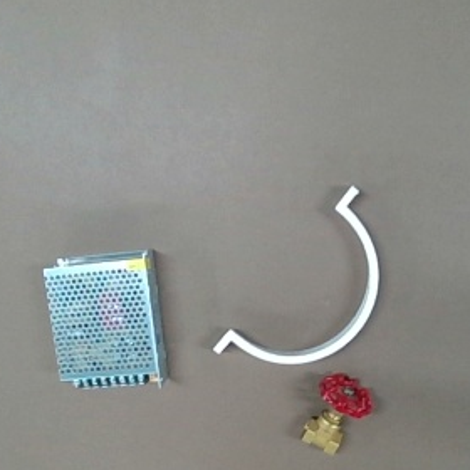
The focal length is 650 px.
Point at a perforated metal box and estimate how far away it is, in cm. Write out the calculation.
Pixel: (103, 296)
Endpoints: (97, 256), (113, 387)
Size in pixels = sqrt((113 - 97)**2 + (387 - 256)**2) = 132 px
True size ~ 12.7 cm
Distance = focal length * true size / size in pixels = 650 * 12.7 / 132 = 62.5 cm
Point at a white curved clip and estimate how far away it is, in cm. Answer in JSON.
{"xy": [281, 356], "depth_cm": 60.8}
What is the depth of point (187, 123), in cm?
60.8
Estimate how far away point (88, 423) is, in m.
0.664
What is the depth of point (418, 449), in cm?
62.4
